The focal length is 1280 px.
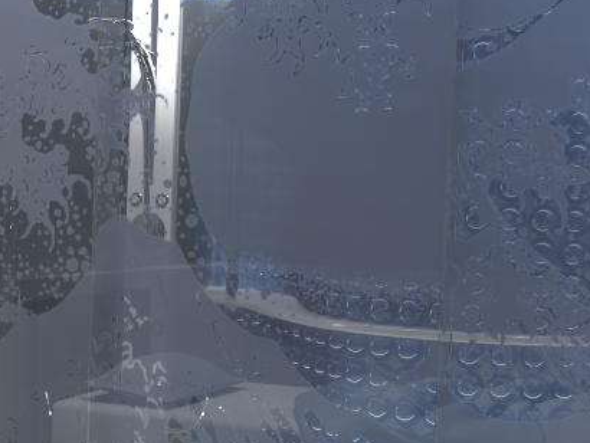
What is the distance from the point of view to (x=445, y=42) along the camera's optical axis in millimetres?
3447

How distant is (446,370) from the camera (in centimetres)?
343

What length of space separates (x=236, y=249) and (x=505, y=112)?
86 centimetres

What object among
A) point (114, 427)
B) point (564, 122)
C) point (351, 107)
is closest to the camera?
point (564, 122)

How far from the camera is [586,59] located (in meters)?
3.30

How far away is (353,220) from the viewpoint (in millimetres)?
3537

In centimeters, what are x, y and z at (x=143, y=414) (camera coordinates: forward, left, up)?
(376, 45, -57)

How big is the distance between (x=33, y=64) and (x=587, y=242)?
5.73 feet

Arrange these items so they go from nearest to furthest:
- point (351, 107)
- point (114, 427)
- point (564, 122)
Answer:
point (564, 122)
point (351, 107)
point (114, 427)

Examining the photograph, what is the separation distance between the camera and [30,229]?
3904 millimetres

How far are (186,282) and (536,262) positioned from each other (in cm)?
102

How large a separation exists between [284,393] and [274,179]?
1.99 feet

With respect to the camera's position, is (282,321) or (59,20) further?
(59,20)

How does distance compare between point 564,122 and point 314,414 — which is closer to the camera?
point 564,122

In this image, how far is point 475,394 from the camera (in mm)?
3401

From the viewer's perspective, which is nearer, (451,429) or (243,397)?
(451,429)

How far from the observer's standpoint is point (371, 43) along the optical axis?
138 inches

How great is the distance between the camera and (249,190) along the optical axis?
364 centimetres

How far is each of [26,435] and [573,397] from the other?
65.9 inches

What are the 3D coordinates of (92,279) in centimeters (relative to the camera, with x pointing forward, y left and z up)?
(381, 60, -17)

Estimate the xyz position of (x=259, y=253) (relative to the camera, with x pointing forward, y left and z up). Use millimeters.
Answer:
(3630, 100, -92)

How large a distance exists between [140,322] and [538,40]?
1402 mm

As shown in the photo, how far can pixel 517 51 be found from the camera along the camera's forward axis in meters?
3.36
